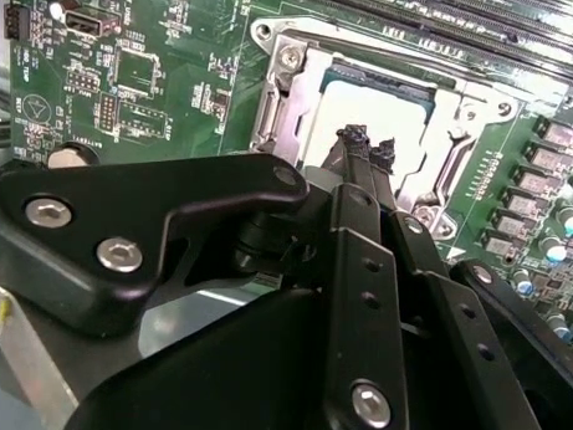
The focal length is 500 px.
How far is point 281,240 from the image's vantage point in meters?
0.11

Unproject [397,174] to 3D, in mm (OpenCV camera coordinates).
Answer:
(44, -16, 192)

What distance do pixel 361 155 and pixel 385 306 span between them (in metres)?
0.08

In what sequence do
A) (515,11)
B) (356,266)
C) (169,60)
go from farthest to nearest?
(169,60)
(515,11)
(356,266)

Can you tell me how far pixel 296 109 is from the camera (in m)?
0.18

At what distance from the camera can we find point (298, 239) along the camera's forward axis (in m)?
0.11

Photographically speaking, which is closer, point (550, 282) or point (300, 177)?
point (300, 177)

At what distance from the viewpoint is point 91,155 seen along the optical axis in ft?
0.70

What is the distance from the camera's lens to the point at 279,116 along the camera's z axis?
0.618 ft

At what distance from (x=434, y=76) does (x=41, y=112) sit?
160mm

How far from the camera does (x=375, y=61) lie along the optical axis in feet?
0.57

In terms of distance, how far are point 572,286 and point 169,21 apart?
202 millimetres

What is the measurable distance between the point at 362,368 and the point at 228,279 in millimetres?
47

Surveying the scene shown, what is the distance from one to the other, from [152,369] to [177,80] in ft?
0.49

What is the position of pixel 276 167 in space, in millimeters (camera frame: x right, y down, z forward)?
(-2, -11, 116)

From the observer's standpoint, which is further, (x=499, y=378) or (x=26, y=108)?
(x=26, y=108)

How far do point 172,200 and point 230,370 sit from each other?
3.4 centimetres

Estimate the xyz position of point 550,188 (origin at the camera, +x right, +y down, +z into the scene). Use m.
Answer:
(0.106, -0.011, 0.190)

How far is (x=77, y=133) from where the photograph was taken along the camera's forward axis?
0.696 ft

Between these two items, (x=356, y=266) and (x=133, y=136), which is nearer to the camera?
(x=356, y=266)

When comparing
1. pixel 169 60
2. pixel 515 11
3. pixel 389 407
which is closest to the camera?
pixel 389 407

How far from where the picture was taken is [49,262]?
0.07 metres

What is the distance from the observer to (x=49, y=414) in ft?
0.23
